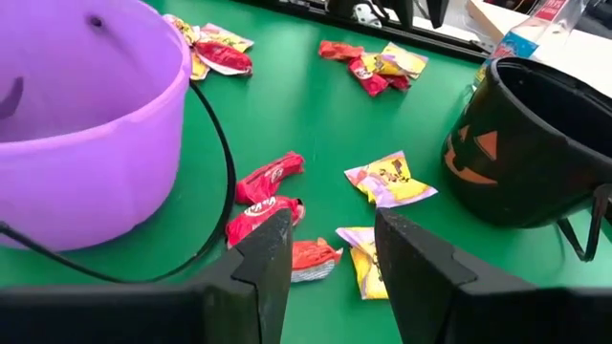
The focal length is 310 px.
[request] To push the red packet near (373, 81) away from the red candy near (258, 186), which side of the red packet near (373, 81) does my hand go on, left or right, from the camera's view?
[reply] Left.
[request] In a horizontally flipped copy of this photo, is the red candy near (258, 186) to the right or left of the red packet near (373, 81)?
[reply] Right.
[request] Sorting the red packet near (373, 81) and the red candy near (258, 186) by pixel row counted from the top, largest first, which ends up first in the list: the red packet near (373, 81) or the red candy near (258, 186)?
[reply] The red candy.
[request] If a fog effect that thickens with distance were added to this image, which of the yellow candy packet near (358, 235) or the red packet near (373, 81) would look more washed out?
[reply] The red packet.
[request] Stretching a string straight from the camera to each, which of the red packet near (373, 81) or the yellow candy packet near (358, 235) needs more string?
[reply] The red packet.
